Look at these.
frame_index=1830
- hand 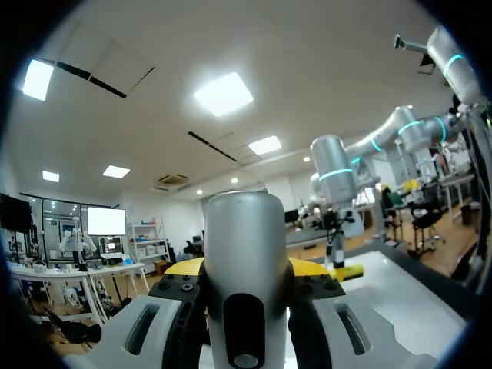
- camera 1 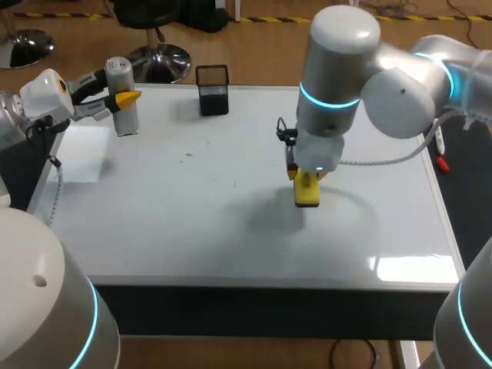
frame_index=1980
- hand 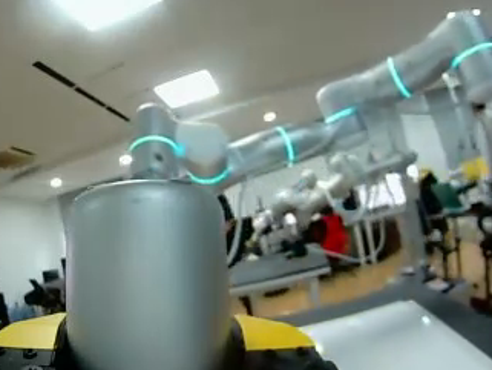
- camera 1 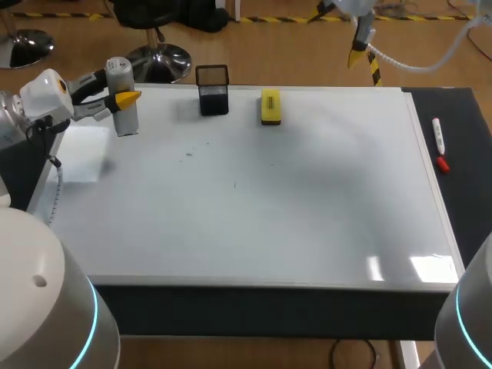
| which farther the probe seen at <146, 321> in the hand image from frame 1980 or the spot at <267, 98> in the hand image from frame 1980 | The spot at <267, 98> in the hand image from frame 1980. |
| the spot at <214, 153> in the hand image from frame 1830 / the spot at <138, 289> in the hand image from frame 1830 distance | 11.2 ft. |
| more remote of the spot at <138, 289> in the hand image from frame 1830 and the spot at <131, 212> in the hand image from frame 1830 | The spot at <131, 212> in the hand image from frame 1830. |
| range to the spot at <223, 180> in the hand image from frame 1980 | 2.3 ft. |
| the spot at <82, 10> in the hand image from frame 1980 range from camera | 5.5 ft. |
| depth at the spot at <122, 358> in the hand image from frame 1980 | 0.2 ft. |
